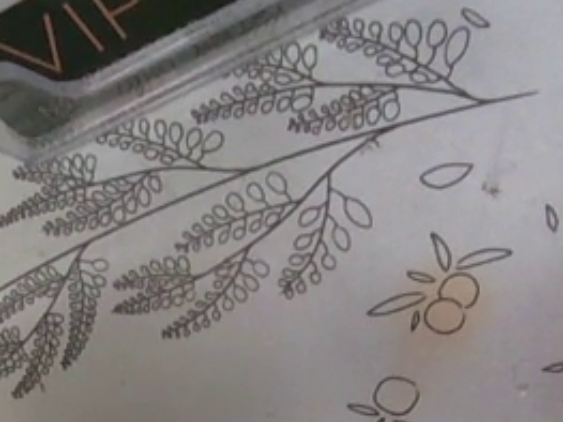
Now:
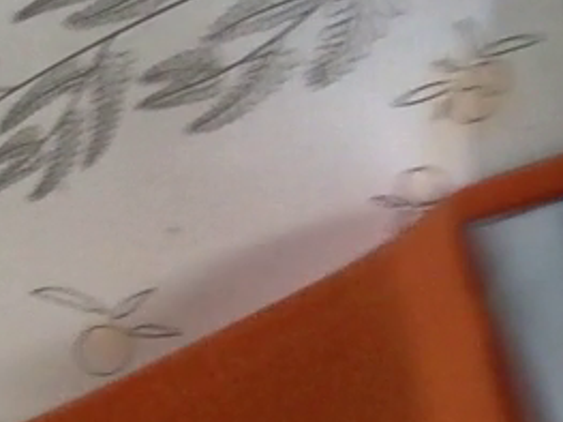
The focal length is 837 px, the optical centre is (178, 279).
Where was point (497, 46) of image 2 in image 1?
[469, 258]
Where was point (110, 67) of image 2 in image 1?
[85, 273]
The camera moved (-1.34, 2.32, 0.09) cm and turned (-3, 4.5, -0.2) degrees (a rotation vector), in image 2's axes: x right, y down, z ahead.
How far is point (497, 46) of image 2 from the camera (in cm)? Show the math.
Same point in image 1: (469, 258)
Lens distortion: small
Corrected for the turn = (469, 258) rotated by (3, -4.5, 0.2) degrees = (398, 216)
Disparity in y = 216 - 46 = 170 px
Pixels from centre = 216 - 279 = -63 px
Depth = (focal length * move down - pixels from centre * move ahead) / disparity = (837 * 2.32 - (-63) * 0.09) / 170 = (1941.84 - (-5.67)) / 170 = 1947.51 / 170 = 11.5 cm
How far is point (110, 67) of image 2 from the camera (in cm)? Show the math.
Same point in image 1: (85, 273)
Lens distortion: small
Corrected for the turn = (85, 273) rotated by (3, -4.5, 0.2) degrees = (18, 228)
Disparity in y = 228 - 67 = 161 px
Pixels from centre = 228 - 279 = -51 px
Depth = (focal length * move down - pixels from centre * move ahead) / disparity = (837 * 2.32 - (-51) * 0.09) / 161 = (1941.84 - (-4.59)) / 161 = 1946.43 / 161 = 12.1 cm
